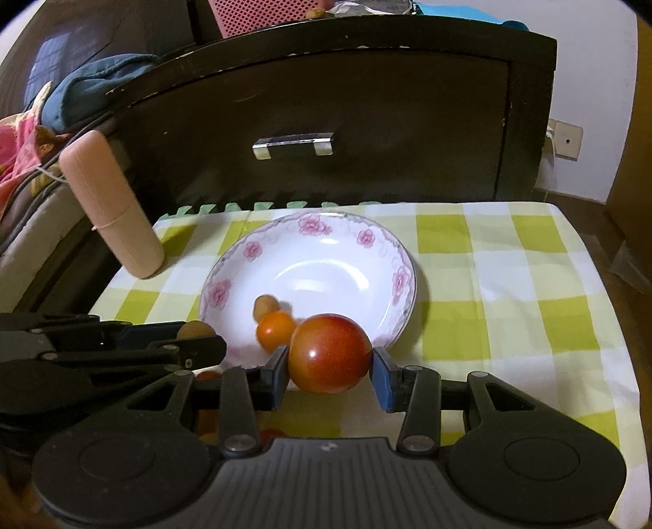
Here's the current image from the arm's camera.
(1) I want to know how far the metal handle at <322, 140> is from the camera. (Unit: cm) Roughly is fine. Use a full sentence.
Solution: Looking through the camera, the metal handle at <322, 140> is about 29 cm away.
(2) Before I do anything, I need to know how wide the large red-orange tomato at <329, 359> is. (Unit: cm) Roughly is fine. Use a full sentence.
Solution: Measured across, the large red-orange tomato at <329, 359> comes to 4 cm.
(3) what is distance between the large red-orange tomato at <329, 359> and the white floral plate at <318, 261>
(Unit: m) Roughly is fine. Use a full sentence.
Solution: From the large red-orange tomato at <329, 359> to the white floral plate at <318, 261> it is 0.18 m.
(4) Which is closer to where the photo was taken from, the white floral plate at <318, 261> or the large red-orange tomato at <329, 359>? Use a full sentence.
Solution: Looking at the white floral plate at <318, 261> and the large red-orange tomato at <329, 359>, the camera sits closer to the large red-orange tomato.
